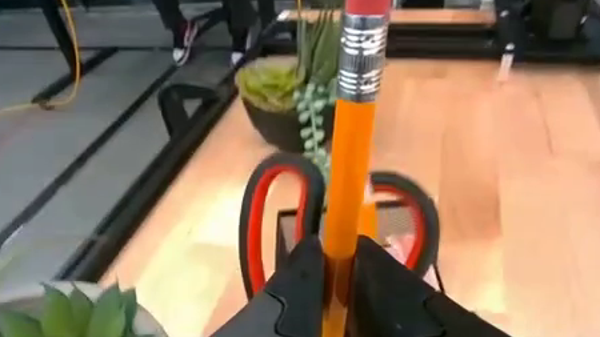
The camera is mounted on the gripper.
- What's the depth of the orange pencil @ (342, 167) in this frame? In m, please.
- roughly 0.084 m
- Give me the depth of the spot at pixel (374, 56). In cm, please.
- roughly 7.5 cm
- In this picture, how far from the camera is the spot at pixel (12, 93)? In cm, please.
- roughly 256.6 cm
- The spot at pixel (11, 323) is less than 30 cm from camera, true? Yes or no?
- yes
